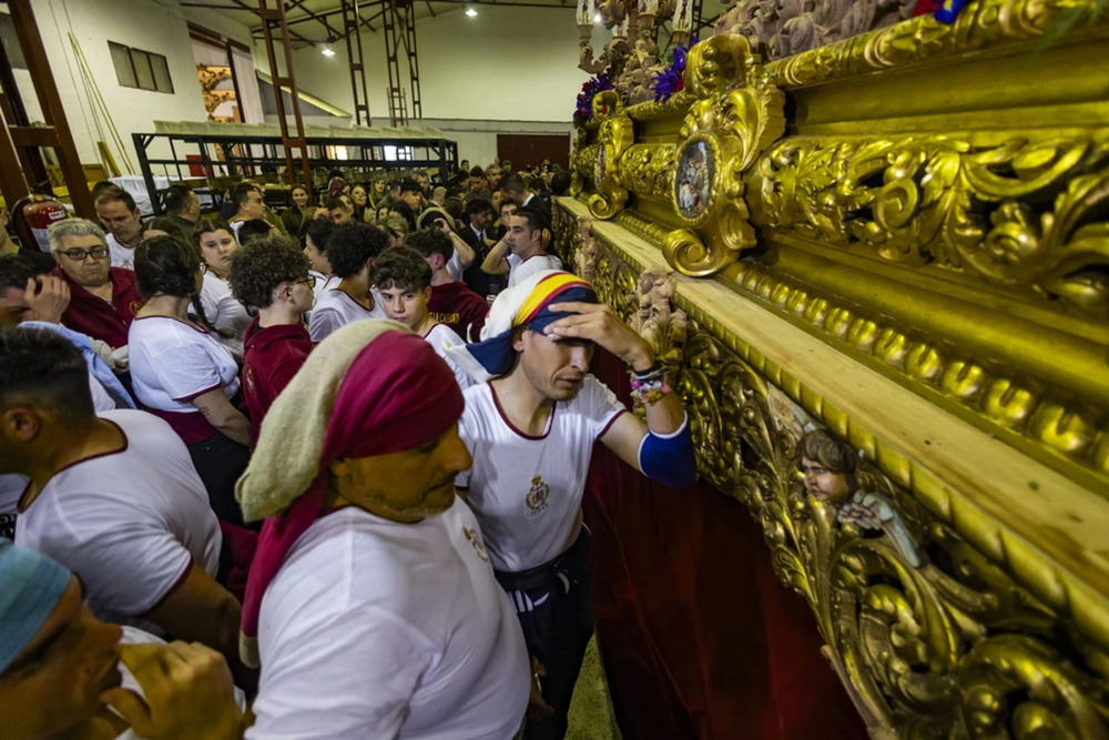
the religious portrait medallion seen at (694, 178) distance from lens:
141.9 cm
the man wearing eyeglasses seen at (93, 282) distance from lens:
241.7 cm
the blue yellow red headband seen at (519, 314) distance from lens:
126.3 cm
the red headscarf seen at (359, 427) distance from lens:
91.4 cm
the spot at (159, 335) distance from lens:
181.0 cm
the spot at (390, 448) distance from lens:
93.6 cm
